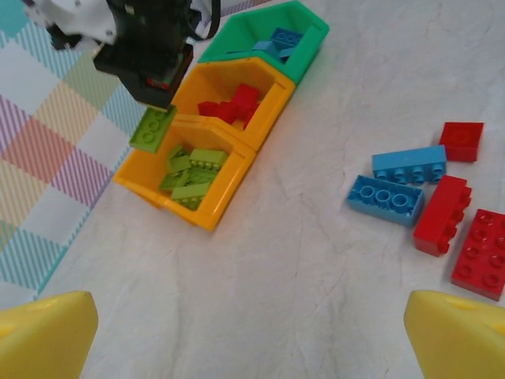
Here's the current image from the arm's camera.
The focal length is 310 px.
To bring the tool in line with the blue brick located at (395, 203), nudge it right.
The depth of the blue brick located at (395, 203) is 0.293 m.
